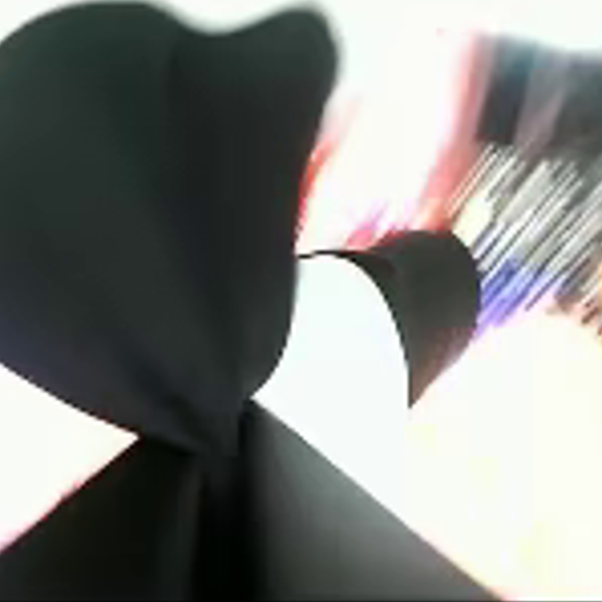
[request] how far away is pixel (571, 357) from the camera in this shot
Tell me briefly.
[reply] The depth of pixel (571, 357) is 40.3 centimeters.
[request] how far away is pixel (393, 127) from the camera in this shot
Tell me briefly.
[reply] The depth of pixel (393, 127) is 38.8 centimeters.
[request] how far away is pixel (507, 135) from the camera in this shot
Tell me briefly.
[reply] The depth of pixel (507, 135) is 39.0 centimeters.
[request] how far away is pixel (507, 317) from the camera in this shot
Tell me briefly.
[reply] The depth of pixel (507, 317) is 40.0 centimeters.
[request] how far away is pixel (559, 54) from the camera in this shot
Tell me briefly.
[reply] The depth of pixel (559, 54) is 38.7 centimeters.
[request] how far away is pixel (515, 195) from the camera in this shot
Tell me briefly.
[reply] The depth of pixel (515, 195) is 39.3 centimeters.
